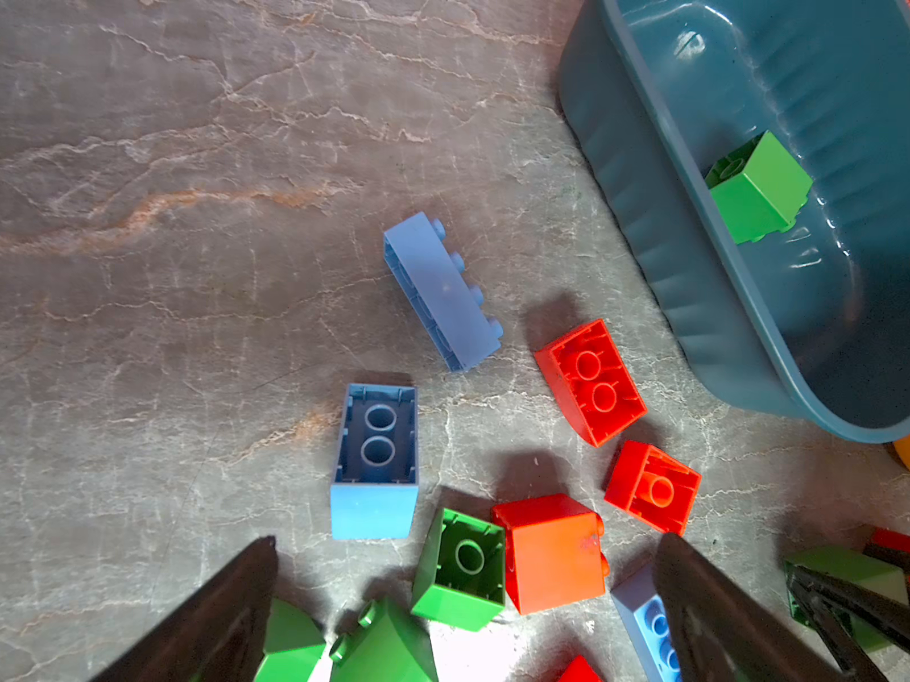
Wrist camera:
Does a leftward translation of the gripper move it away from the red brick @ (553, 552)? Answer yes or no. yes
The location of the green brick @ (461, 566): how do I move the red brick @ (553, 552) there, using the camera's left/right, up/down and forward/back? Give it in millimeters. left by 38 mm, down by 6 mm and forward by 0 mm
